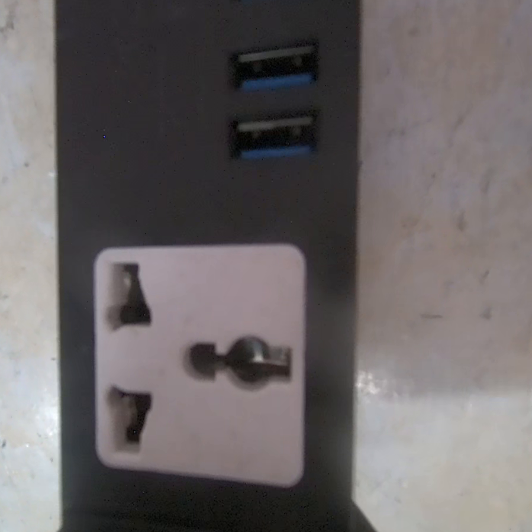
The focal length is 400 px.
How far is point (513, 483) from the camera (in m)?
0.120
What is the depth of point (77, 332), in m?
0.067
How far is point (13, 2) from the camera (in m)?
0.100
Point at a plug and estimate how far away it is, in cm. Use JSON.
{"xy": [163, 339], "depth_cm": 6.4}
